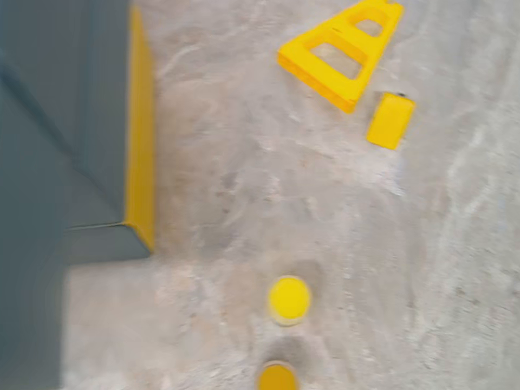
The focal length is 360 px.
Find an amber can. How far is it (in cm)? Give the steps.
Pixel: (278, 385)
Edges: (257, 386), (299, 386)
Apparent size = 299 - 257 = 42 px
Actual size: about 3.2 cm
Distance = focal length * actual size / apparent size = 360 * 3.2 / 42 = 27.4 cm
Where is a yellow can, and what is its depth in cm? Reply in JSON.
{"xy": [289, 299], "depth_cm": 29.0}
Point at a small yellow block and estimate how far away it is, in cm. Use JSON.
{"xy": [391, 122], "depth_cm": 34.1}
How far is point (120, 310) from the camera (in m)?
0.322
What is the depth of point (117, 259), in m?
0.330
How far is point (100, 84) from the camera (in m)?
0.208
